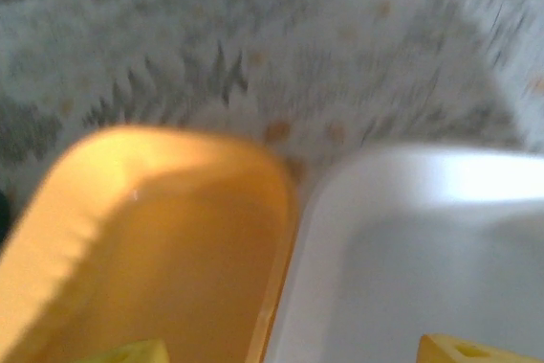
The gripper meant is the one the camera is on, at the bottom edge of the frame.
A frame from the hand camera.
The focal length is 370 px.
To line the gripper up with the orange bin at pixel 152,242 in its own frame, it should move 97 mm left and 60 mm down.
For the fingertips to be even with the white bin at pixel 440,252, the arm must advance 123 mm.
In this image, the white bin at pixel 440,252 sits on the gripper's right.
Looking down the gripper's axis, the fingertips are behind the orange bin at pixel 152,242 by 163 mm.
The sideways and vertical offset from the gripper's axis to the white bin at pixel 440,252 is 91 mm right and 44 mm down.
